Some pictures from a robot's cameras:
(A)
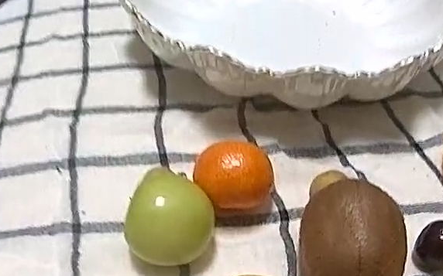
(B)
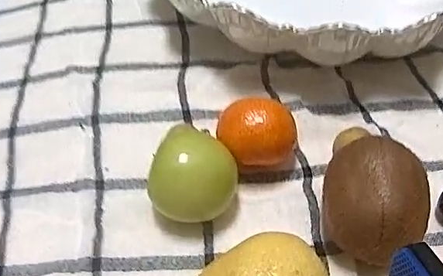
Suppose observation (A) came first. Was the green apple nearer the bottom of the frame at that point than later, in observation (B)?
yes
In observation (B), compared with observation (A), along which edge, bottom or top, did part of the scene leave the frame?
top
